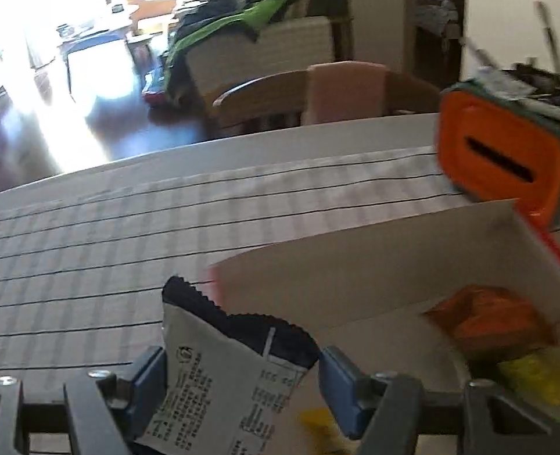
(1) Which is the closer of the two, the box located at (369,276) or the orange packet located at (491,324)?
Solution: The orange packet is closer to the camera.
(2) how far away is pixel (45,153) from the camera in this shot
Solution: 252.9 cm or so.
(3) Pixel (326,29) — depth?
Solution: Roughly 188.2 cm from the viewpoint.
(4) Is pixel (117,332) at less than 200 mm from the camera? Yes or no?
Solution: No
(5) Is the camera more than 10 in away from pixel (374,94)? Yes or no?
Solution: Yes
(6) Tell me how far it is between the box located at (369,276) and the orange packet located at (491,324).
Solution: The distance is about 12.1 cm.
